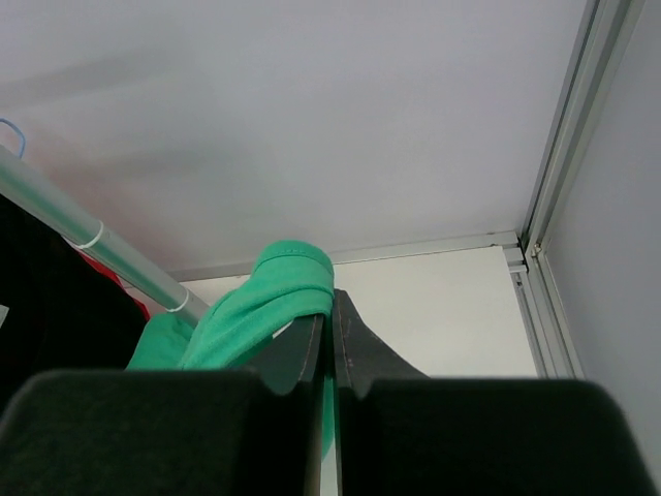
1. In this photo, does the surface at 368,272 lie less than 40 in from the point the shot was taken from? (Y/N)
Y
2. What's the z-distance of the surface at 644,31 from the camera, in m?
0.316 m
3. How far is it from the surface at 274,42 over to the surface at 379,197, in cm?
24.3 cm
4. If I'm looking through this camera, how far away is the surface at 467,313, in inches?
21.2 in
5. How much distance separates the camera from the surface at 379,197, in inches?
21.7 in
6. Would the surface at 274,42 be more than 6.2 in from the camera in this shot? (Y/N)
Y
